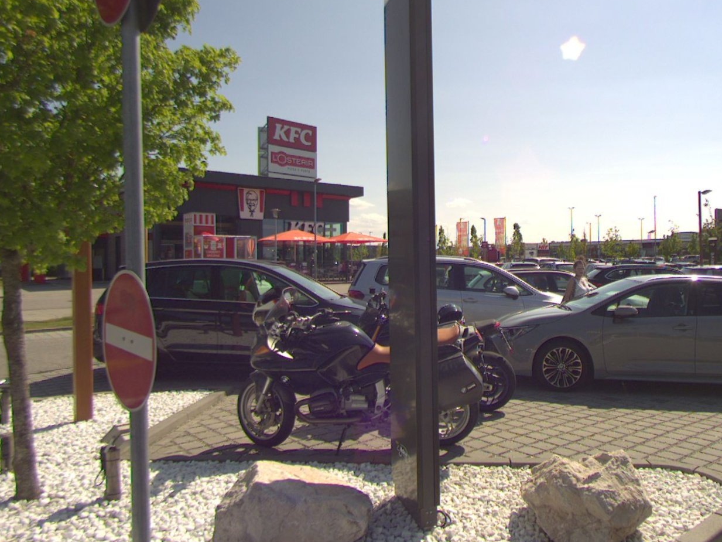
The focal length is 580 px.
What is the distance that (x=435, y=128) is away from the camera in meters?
3.06

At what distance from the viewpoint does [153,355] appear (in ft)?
25.4

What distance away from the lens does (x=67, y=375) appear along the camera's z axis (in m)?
8.34

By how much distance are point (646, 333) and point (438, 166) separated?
4865 mm

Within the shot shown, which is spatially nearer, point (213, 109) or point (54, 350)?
point (213, 109)

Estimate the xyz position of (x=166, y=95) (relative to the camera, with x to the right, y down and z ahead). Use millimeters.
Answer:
(-1093, -956, 3378)

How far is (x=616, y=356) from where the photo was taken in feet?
22.3

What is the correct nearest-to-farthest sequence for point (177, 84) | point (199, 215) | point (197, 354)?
point (177, 84) < point (197, 354) < point (199, 215)

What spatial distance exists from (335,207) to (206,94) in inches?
1574

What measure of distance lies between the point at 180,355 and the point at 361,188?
35818mm

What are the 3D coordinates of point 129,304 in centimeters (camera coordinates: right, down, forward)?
(-299, 42, 787)

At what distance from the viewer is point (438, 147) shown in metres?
3.07

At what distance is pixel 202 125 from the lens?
382 cm

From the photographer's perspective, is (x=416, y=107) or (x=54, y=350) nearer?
(x=416, y=107)

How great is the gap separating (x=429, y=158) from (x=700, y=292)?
5304 mm

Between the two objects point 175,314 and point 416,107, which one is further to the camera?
point 175,314

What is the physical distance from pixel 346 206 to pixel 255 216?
297 inches

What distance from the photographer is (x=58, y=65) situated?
315cm

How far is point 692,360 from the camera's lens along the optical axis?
6.66 metres

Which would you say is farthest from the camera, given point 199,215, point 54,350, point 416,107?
point 199,215

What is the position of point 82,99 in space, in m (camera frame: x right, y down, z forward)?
(-1.40, -0.83, 3.05)

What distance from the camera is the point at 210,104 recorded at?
11.7ft

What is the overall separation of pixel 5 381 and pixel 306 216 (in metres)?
34.1
